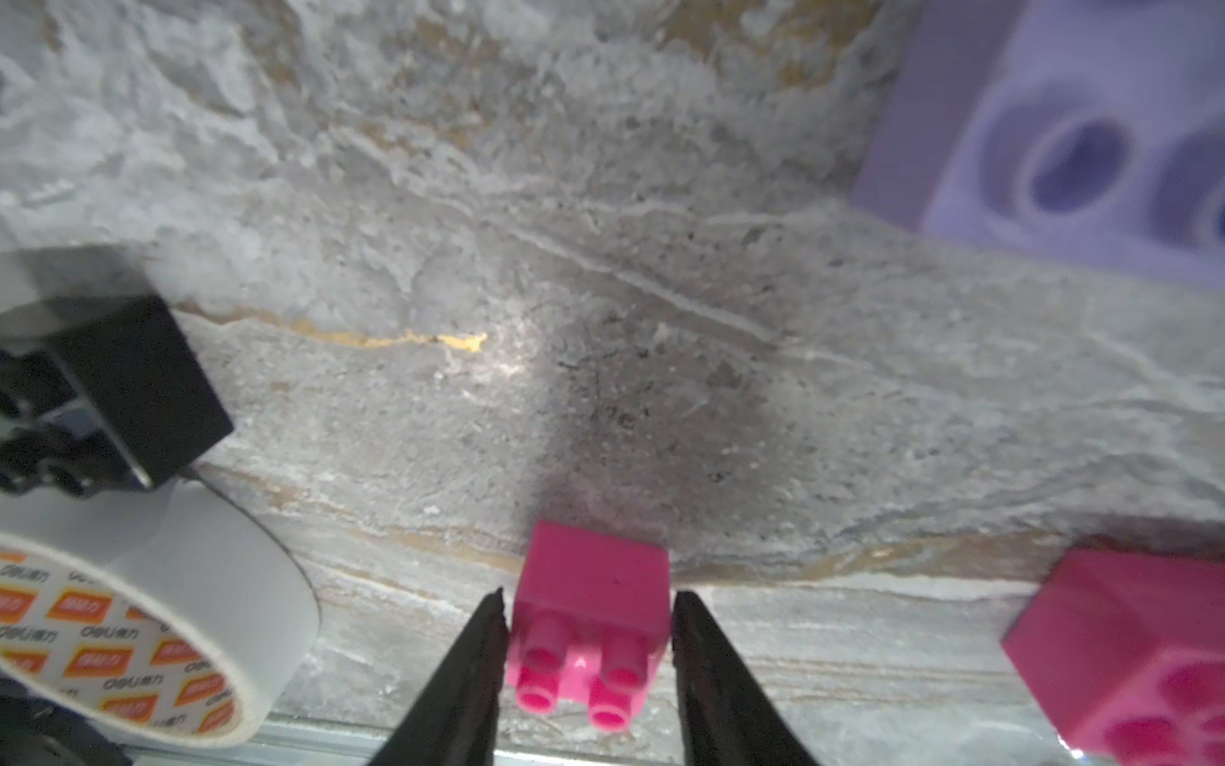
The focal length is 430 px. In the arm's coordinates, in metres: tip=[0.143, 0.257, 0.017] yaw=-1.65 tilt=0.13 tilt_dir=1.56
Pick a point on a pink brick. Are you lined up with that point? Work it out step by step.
Pink brick: pixel (591, 623)
Where the gripper would land: (597, 619)
Offset right in the image ≈ 0.000 m
Offset up in the image ≈ 0.009 m
Image right, in the arm's axes = (cos(yaw), sin(yaw)) = (cos(-1.65), sin(-1.65)) = (-0.079, -0.997)
Image up, in the arm's axes = (-sin(yaw), cos(yaw)) = (0.997, -0.079)
Move = offset right × image right + offset up × image up = 0.000 × (-0.079, -0.997) + 0.009 × (0.997, -0.079) = (0.009, -0.001) m
Target = tip + move = (0.143, 0.257) + (0.009, -0.001) = (0.152, 0.256) m
Distance to move = √(0.009² + (-0.001)²) = 0.009 m
Lined up (within 0.02 m)? 0.009 < 0.02, so yes
